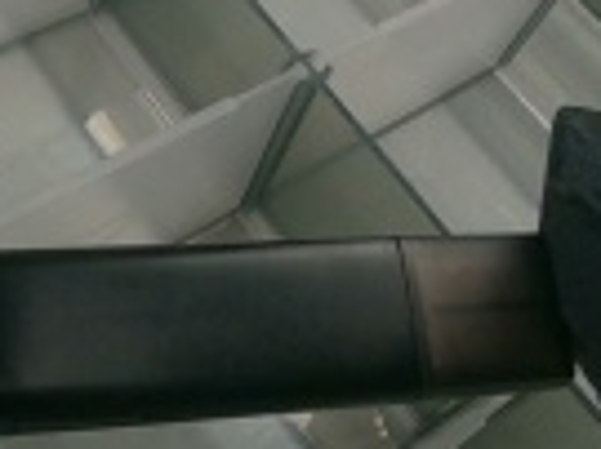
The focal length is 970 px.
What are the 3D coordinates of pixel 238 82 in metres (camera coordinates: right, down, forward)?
(-0.010, -0.022, 0.150)

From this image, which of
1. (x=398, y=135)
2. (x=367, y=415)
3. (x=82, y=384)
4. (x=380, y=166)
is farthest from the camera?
(x=398, y=135)

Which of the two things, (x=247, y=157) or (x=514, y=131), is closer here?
(x=247, y=157)

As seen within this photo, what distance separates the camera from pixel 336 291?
3.48 inches

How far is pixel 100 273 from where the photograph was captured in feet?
0.277

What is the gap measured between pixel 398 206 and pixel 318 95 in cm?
1.9

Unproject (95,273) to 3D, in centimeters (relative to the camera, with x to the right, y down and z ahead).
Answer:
(-1.8, 0.4, 8.4)

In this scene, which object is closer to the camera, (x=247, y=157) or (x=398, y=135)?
(x=247, y=157)

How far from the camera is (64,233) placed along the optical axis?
5.04 inches

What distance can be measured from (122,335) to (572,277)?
0.040 metres

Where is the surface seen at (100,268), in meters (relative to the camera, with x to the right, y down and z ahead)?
(-0.018, 0.004, 0.085)

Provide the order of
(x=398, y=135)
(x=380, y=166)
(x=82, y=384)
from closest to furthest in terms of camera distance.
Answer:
(x=82, y=384), (x=380, y=166), (x=398, y=135)

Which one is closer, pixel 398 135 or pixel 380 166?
pixel 380 166

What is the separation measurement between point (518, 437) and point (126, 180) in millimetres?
62

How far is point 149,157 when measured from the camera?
0.123 metres

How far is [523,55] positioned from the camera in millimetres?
199

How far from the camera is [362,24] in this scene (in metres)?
0.195

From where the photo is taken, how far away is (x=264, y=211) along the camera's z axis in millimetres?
166

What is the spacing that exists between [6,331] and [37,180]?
0.083 m

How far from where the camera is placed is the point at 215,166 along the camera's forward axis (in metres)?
0.141

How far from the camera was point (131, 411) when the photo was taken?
0.083 m

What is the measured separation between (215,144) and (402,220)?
2.7 cm
